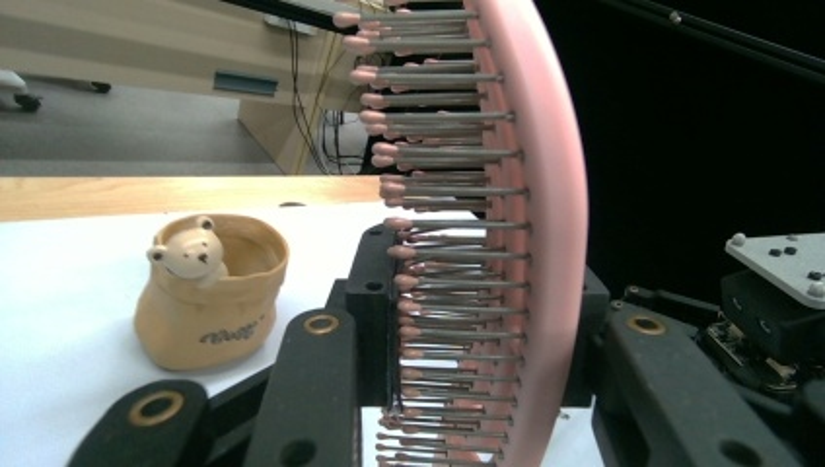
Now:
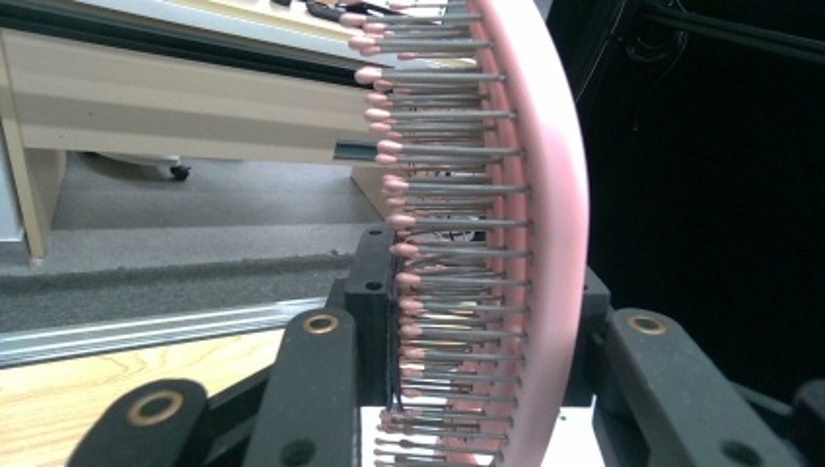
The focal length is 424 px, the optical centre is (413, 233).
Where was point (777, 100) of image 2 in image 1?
[598, 42]
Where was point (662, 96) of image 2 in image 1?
hidden
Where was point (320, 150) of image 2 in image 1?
[195, 79]
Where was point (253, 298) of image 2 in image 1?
hidden
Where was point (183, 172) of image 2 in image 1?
[33, 102]
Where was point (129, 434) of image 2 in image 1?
on the gripper
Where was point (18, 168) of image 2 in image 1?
out of view
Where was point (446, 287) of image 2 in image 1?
moved
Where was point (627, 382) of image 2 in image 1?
on the gripper
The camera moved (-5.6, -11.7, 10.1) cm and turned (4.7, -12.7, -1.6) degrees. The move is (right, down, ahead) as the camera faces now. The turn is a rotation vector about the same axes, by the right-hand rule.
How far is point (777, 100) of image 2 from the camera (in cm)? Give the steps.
Match in image 1: (598, 42)
Lens distortion: small
Without the rotation = (598, 42) rotated by (-4.7, 12.7, 1.6) degrees = (720, 67)
Disparity in x = 720 - 777 = -57 px
Pixels from centre = 720 - 413 = 307 px
Depth = (focal length * move right - pixels from centre * move ahead) / disparity = (424 * (-5.6) - 307 * 10.1) / (-57) = (-2374.4 - 3100.7) / (-57) = -5475.1 / (-57) = 96.1 cm
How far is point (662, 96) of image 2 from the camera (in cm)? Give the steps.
Match in image 1: hidden, so can't triangulate
Depth by eye ≈ 122.7 cm
